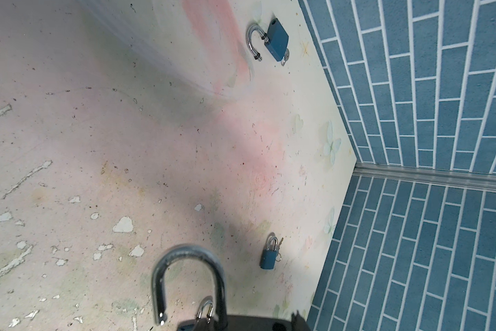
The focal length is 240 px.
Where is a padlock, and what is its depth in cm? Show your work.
Pixel: (271, 256)
Edge pixels: (266, 269), (277, 239)
Apparent size = √((277 - 266)² + (269 - 239)²) = 32 px
Physical size ≈ 6.4 cm
Distance from the camera = focal length · physical size / apparent size = 240 · 6.4 / 32 = 48.0 cm
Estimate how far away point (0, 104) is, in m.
0.183
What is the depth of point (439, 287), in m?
0.624
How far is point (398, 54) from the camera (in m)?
0.456
